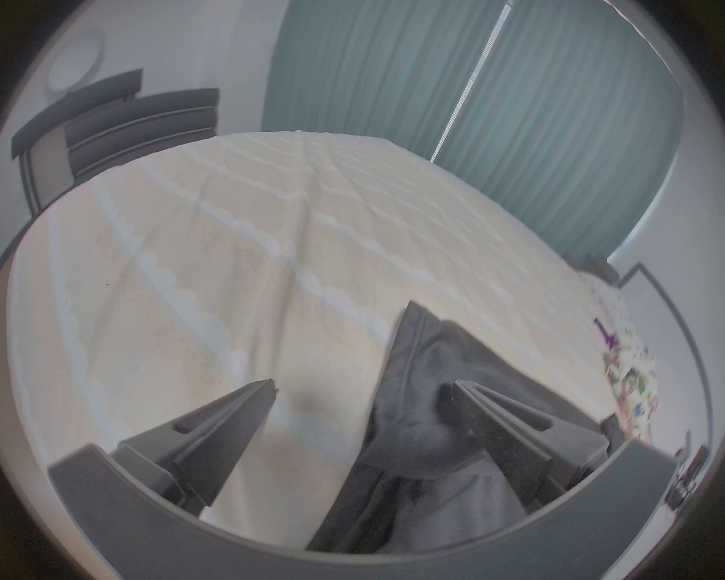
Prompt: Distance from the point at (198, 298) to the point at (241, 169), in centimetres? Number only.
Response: 22.6

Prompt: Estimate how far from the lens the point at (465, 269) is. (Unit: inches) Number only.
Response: 9.0

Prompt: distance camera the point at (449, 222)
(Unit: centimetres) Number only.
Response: 31.5

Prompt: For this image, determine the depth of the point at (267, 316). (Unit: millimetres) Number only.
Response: 109

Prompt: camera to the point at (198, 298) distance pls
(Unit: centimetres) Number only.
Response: 9.8

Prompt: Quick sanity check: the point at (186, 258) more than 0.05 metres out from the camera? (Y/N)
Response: Y

